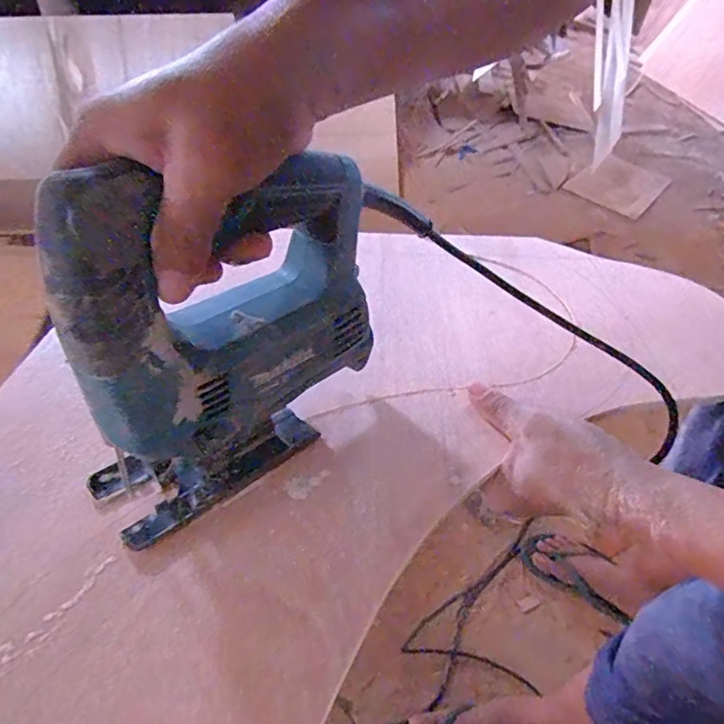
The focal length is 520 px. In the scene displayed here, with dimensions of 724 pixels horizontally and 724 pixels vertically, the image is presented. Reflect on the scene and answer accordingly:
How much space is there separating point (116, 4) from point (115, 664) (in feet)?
6.192

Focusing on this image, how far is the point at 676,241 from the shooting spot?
210.5 centimetres

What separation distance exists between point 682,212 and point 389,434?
2.380 meters

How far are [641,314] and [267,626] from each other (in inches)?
17.79

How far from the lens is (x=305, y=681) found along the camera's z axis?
0.837 feet

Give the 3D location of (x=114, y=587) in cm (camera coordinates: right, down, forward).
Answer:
(-13.5, 12.4, 28.3)

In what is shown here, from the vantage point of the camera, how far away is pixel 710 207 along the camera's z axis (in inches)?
87.48

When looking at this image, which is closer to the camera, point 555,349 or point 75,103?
point 555,349

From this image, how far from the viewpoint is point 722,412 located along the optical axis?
41.5cm

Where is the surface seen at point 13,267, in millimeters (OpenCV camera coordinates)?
(-931, -253, 1382)

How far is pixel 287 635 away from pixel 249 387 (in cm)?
13.5

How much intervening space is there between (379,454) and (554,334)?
8.70 inches

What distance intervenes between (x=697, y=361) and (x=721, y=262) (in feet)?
6.408

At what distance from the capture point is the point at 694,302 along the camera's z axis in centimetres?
52.7

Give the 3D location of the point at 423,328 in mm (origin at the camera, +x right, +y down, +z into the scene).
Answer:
(58, -32, 493)

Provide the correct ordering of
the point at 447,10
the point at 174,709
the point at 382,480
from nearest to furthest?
the point at 174,709, the point at 447,10, the point at 382,480

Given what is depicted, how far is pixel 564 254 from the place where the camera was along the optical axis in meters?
0.606

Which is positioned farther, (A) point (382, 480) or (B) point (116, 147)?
(A) point (382, 480)

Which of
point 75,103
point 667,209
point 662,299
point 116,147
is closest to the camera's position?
point 116,147

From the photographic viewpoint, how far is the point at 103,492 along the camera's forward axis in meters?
0.330

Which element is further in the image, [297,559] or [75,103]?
[75,103]

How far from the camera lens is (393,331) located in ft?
1.597

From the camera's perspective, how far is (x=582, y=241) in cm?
203.4
